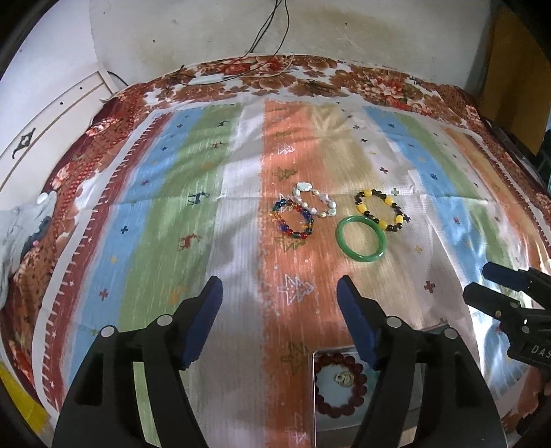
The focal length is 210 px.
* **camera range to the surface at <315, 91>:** 604 mm
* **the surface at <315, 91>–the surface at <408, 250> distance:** 604 mm
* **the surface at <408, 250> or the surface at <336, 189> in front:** the surface at <408, 250>
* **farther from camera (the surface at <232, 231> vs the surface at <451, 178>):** the surface at <451, 178>
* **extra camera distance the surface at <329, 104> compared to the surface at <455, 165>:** 133 mm
